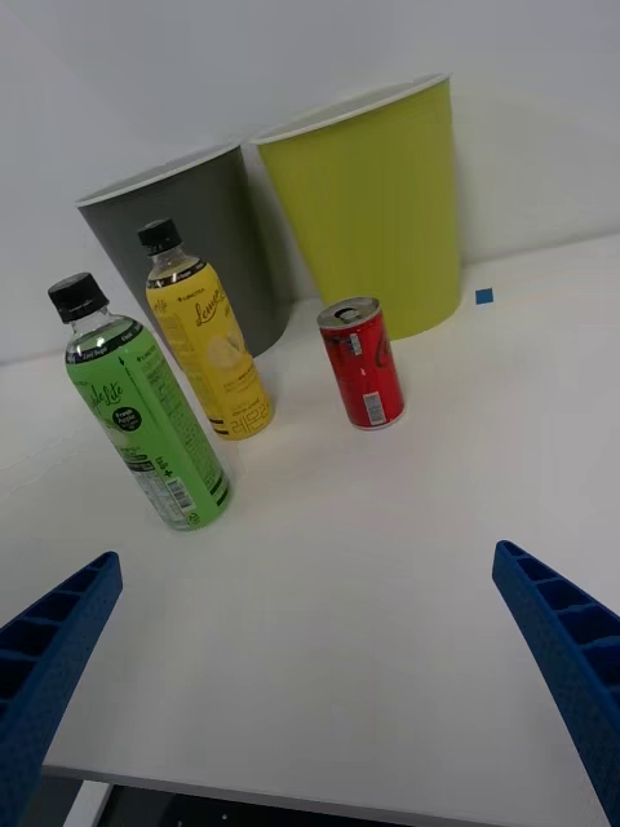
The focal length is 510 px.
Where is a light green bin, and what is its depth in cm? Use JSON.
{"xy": [375, 194], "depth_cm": 46.7}
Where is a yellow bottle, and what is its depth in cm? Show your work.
Pixel: (190, 303)
Opposite edges: (153, 223), (248, 435)
Apparent size = sqrt((248 - 153)**2 + (435 - 223)**2) = 232 px
Physical size ~ 20.5 cm
Distance = focal length * physical size / apparent size = 510 * 20.5 / 232 = 45.1 cm
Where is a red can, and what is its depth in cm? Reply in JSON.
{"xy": [355, 340], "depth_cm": 39.5}
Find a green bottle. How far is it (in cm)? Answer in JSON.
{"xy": [119, 371], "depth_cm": 33.0}
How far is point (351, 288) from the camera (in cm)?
53.9
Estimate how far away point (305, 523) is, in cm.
37.9
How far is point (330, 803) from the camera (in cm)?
23.2
